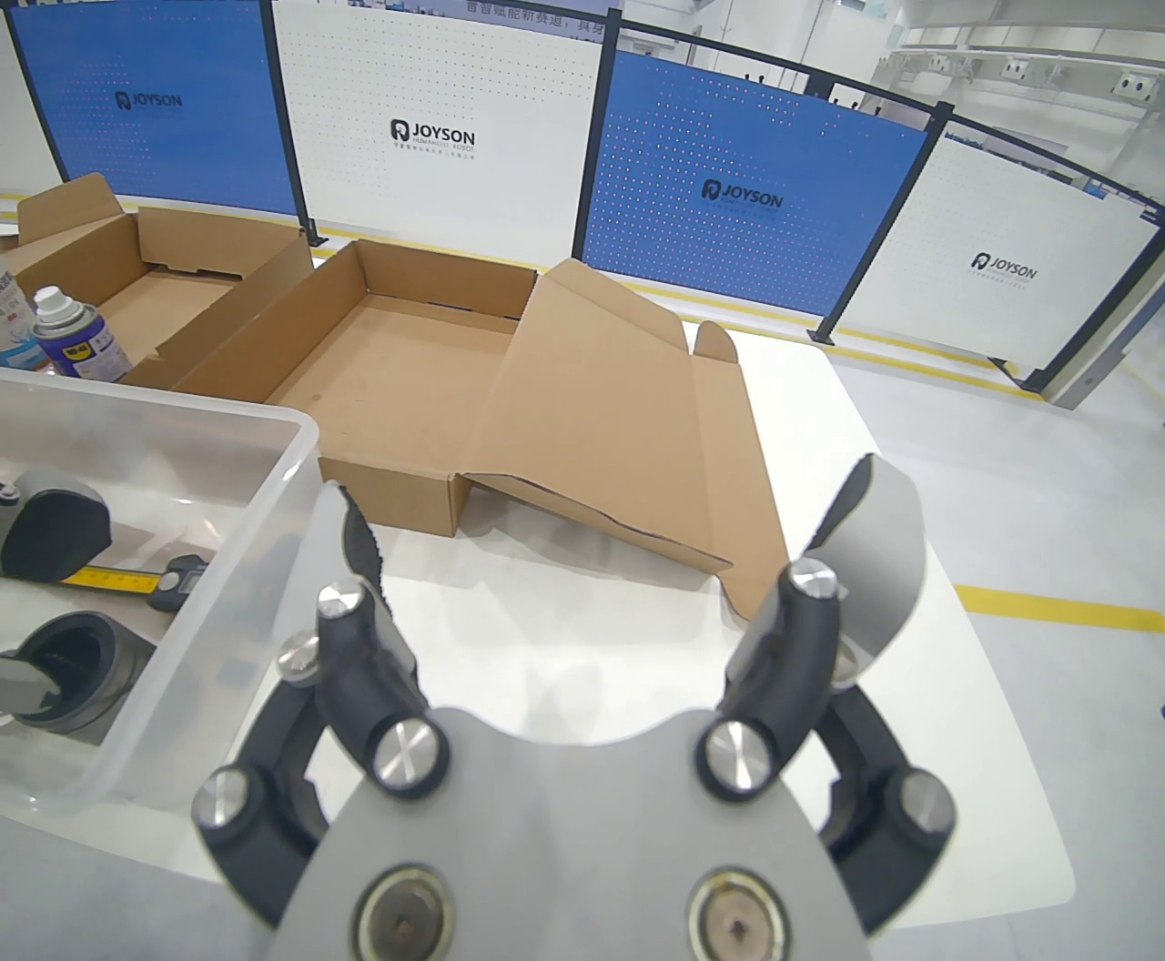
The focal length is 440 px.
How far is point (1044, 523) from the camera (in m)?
1.61
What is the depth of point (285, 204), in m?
2.28
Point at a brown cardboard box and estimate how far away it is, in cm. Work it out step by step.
Position in the image: (584, 409)
Endpoints: (238, 332), (763, 465)
Span in pixels = √((763 - 238)² + (465 - 332)²) = 542 px
Real span ≈ 47.9 cm
Depth = focal length · real span / span in pixels = 440 · 47.9 / 542 = 38.9 cm
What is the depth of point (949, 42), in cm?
228.8
